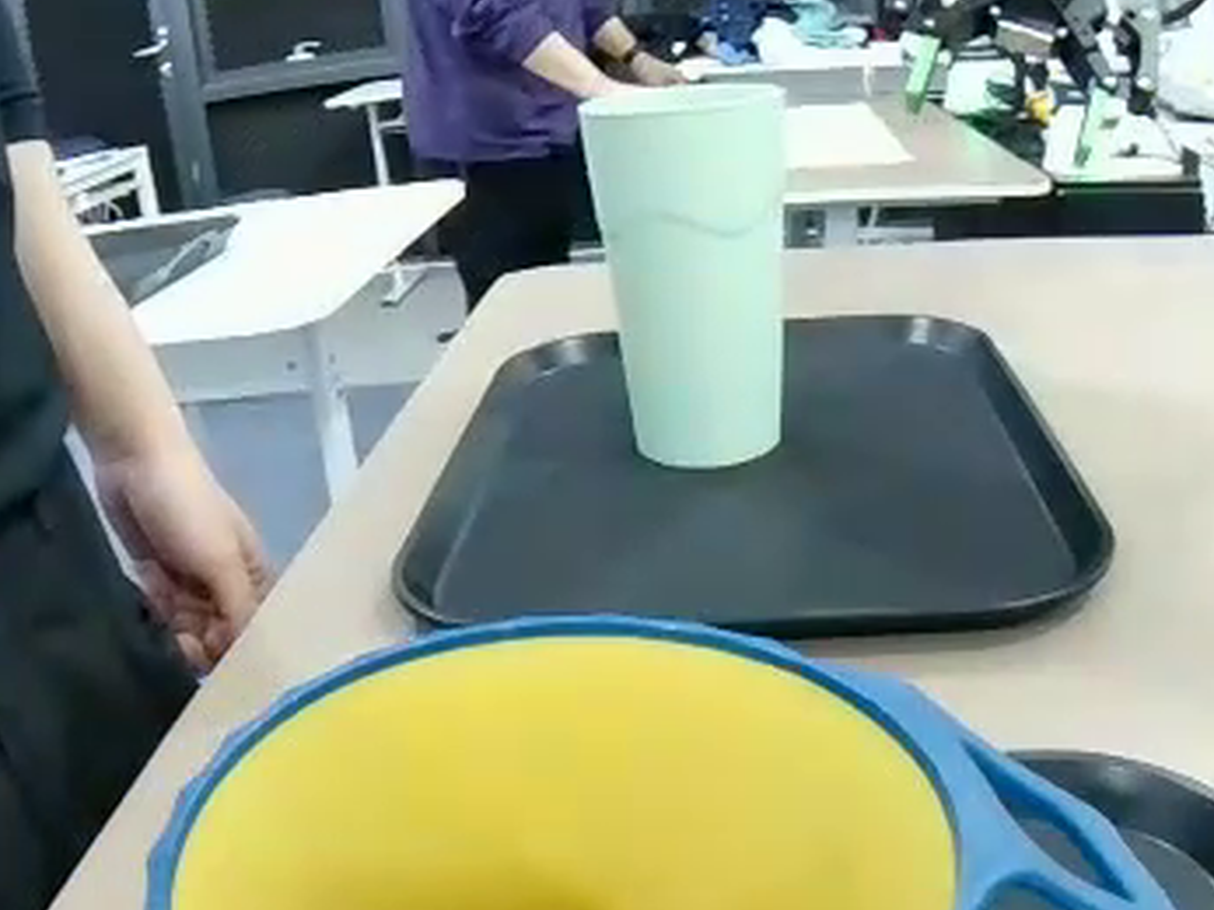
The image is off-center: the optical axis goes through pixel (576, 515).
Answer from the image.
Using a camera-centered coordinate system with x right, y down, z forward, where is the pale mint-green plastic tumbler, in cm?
(4.6, -14.1, 48.7)
